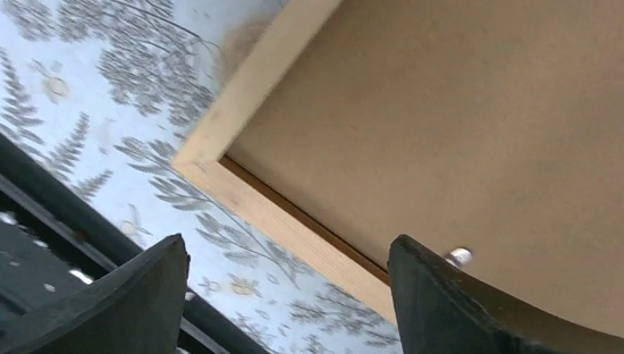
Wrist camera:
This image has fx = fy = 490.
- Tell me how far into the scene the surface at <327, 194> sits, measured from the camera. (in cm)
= 21.4
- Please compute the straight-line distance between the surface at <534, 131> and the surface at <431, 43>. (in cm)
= 5.5
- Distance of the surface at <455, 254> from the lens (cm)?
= 22.2
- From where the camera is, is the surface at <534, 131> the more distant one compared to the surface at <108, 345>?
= yes
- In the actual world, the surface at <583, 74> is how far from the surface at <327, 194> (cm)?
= 10.9
